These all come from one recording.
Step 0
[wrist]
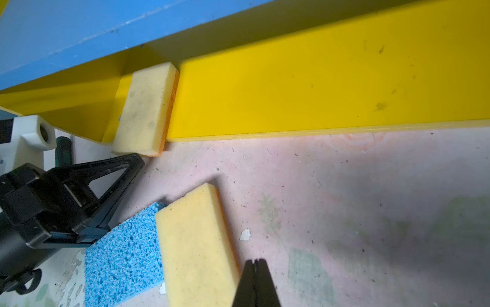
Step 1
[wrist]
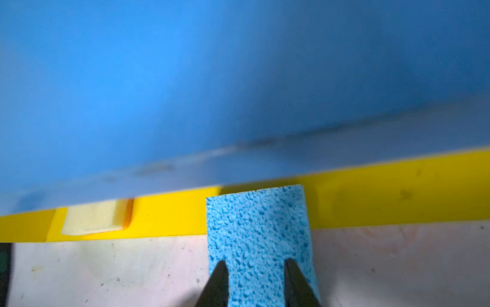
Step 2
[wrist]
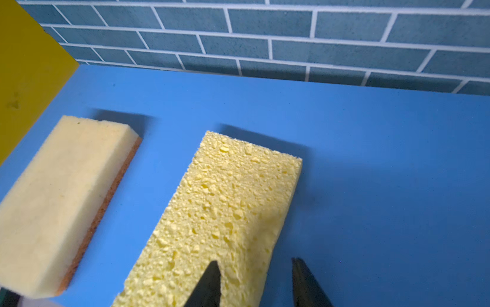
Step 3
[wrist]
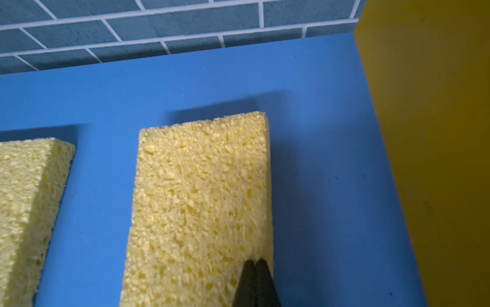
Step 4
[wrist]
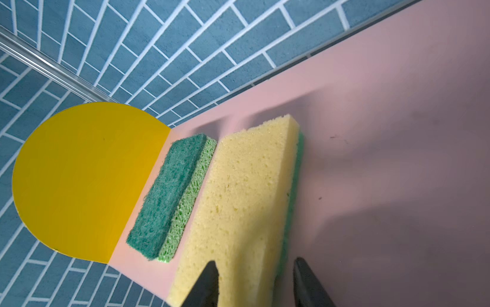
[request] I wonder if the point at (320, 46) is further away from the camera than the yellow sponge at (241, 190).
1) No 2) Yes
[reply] 2)
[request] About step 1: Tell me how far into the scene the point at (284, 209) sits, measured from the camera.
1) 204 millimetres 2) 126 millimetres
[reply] 2)
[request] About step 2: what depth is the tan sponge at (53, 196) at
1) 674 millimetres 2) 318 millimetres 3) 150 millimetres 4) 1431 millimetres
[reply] 3)
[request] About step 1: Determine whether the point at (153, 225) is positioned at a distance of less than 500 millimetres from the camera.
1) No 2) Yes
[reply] 2)
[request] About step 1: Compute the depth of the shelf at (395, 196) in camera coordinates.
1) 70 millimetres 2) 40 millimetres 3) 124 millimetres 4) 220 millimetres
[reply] 3)
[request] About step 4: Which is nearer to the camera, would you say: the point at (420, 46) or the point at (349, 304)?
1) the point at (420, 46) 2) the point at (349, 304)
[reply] 2)
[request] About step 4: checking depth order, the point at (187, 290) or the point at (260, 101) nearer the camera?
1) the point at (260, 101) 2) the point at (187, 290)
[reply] 2)
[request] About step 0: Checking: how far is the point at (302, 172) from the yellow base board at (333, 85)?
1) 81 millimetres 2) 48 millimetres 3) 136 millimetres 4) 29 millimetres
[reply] 1)
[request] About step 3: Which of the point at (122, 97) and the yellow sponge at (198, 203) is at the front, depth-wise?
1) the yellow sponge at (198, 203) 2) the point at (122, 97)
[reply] 1)
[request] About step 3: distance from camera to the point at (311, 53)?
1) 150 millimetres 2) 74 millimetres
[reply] 1)
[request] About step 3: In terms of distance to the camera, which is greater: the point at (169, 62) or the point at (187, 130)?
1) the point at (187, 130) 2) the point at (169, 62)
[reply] 2)
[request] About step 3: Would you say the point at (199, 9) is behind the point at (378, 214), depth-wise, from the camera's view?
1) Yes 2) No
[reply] 1)
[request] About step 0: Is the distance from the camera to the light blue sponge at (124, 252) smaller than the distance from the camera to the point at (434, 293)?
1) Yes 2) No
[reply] 2)
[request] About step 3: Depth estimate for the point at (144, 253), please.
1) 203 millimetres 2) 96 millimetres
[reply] 2)
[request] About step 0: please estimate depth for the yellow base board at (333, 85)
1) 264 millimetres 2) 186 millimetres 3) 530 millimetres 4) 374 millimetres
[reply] 2)
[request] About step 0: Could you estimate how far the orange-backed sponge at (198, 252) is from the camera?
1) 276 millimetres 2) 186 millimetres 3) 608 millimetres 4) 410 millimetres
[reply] 2)
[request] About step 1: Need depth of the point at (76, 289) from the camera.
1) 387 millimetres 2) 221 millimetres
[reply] 2)
